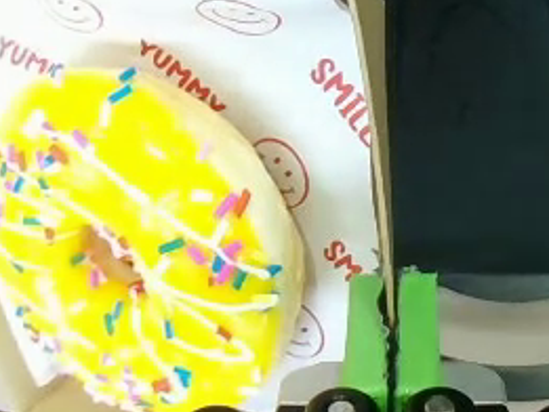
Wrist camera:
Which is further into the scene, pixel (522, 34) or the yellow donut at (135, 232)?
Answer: pixel (522, 34)
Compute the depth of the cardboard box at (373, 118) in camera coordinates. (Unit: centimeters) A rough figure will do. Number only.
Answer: 14
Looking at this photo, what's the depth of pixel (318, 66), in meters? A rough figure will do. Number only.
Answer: 0.14
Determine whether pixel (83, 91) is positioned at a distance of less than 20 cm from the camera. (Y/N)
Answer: Y.
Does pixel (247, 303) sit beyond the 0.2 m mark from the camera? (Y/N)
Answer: N.
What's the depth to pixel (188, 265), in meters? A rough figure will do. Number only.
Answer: 0.16
